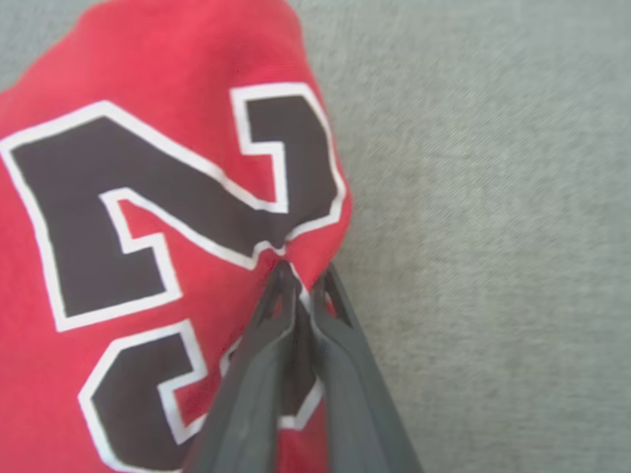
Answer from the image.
Q1. Guess how far the spot at x=616, y=7 is from the lens. Tell me briefly.
A1. About 5.3 in.

Q2. What's the depth to the spot at x=474, y=294? Tell me briefly.
A2. The spot at x=474, y=294 sits about 4.5 in away.

Q3. Range to the spot at x=433, y=130? Tell me briefly.
A3. It's about 5.0 in away.

Q4. Estimate depth: the spot at x=436, y=397. Tell me briefly.
A4. Approximately 4.3 in.

Q5. Looking at this photo, what's the depth of the spot at x=374, y=207? Tell me briefly.
A5. Maybe 4.8 in.

Q6. how far away is the spot at x=468, y=121 from the camera in this shot
Tell me briefly.
A6. Close to 5.0 in.

